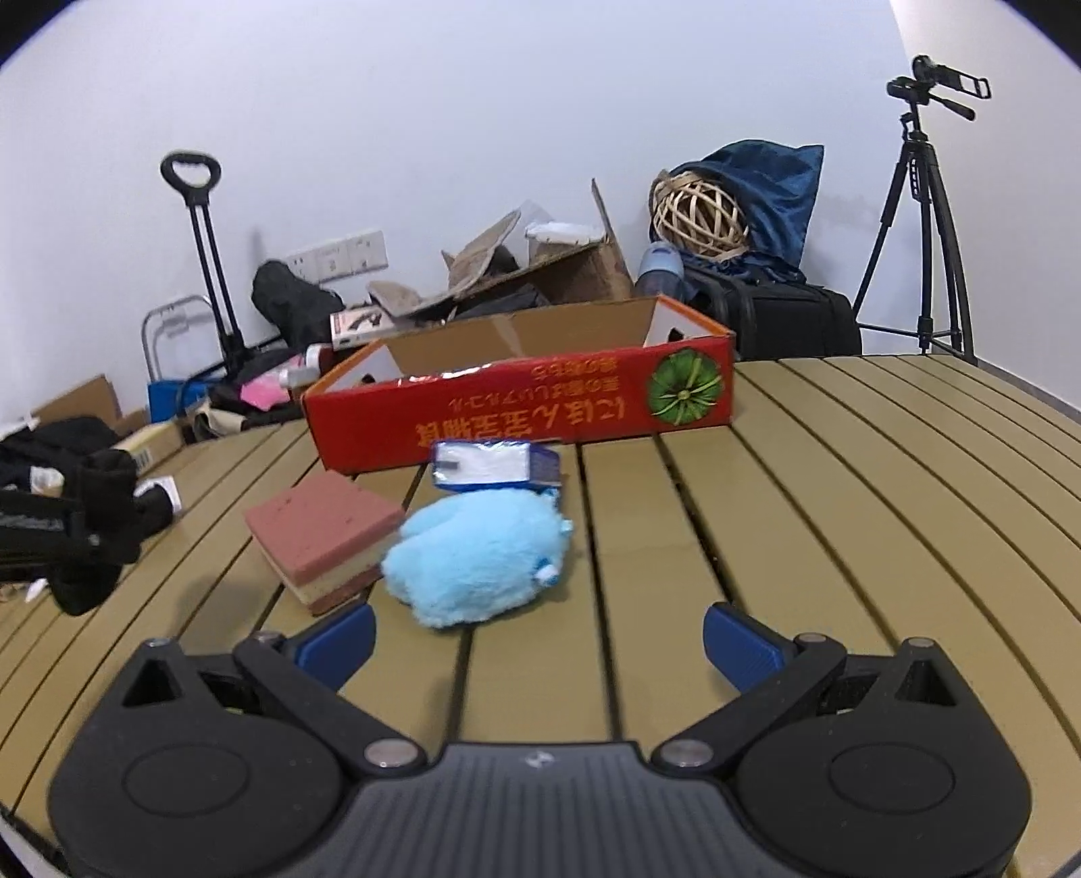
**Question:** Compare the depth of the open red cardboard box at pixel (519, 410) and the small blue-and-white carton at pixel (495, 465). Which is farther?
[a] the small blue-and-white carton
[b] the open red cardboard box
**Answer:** [b] the open red cardboard box

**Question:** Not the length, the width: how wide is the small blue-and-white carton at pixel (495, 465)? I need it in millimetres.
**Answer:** 24 millimetres.

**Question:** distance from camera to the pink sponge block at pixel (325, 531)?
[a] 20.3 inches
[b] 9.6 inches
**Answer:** [b] 9.6 inches

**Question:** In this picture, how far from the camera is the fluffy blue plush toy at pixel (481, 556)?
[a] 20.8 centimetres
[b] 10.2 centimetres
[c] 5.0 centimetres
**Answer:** [a] 20.8 centimetres

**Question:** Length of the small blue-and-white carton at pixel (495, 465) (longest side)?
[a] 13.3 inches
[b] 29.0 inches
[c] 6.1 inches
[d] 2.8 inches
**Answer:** [d] 2.8 inches

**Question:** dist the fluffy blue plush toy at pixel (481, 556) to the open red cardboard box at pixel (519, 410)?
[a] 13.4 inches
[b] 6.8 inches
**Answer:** [b] 6.8 inches

